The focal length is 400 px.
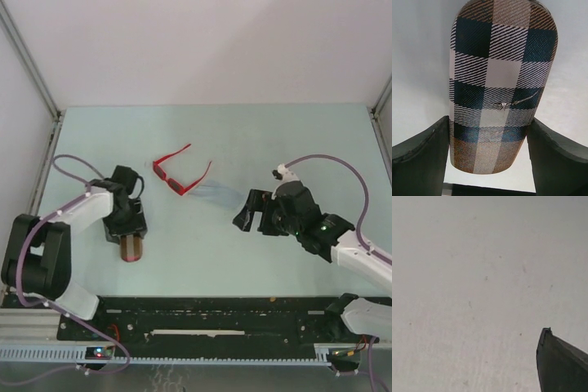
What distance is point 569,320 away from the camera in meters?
0.252

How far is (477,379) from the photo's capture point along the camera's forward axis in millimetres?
280

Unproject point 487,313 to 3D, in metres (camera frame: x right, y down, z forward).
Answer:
(-0.003, 0.013, 0.272)

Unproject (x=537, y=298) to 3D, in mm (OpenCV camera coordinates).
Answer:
(28, 3, 258)

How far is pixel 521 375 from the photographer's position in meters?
0.267

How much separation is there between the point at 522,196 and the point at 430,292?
92 mm

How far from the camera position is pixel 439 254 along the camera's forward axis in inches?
11.05

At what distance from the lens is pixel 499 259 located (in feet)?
0.869

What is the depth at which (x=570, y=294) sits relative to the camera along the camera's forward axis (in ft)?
0.822

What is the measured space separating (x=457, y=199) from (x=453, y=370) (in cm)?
11.9

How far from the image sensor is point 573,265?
0.814 feet

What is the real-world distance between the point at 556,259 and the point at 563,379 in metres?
0.135

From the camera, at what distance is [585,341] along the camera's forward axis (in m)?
0.250

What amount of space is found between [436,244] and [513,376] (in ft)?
0.342

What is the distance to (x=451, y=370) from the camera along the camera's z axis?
0.940 ft

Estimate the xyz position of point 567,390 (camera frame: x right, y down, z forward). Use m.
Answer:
(0.022, 0.028, 0.122)
